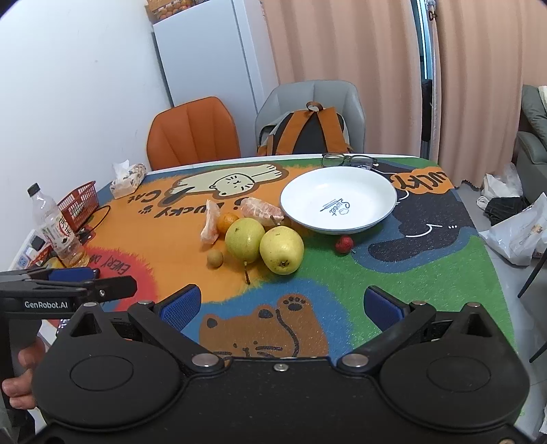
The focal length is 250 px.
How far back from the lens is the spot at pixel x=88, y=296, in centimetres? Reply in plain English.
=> From the viewpoint of this photo, the spot at pixel x=88, y=296 is 13.7 centimetres away.
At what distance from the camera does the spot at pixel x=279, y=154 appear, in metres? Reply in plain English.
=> The camera is separated from the spot at pixel x=279, y=154 by 0.898 metres.
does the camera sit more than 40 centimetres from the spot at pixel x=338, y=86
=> yes
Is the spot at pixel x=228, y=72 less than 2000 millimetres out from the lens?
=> yes
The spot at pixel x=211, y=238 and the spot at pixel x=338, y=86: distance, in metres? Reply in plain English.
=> distance from the spot at pixel x=211, y=238 to the spot at pixel x=338, y=86 is roughly 0.815 metres
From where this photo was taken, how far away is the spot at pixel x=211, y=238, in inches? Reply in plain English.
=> The spot at pixel x=211, y=238 lies at roughly 16.8 inches from the camera.
